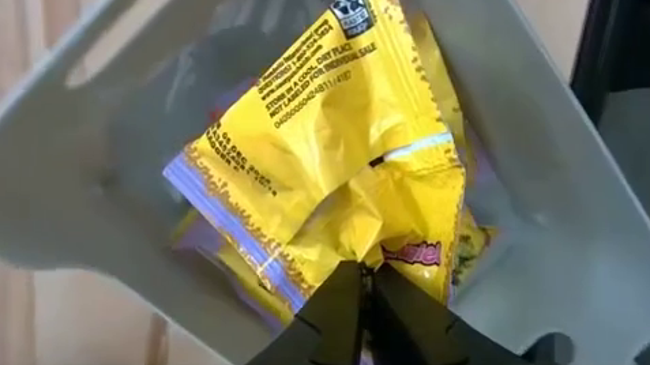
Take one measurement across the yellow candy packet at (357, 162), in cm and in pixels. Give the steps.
Actual size ≈ 6.0 cm
Opposite edges: (267, 71), (453, 260)
Size in pixels = √((453 - 267)² + (260 - 71)²) = 265 px
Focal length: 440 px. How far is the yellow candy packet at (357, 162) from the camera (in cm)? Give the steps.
Distance from the camera = focal length × actual size / size in pixels = 440 × 6.0 / 265 = 10.0 cm
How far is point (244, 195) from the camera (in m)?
0.108
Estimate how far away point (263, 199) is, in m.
0.107
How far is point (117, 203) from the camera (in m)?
0.181
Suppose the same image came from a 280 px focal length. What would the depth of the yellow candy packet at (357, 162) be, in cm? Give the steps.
Distance from the camera = focal length × actual size / size in pixels = 280 × 6.0 / 265 = 6.3 cm
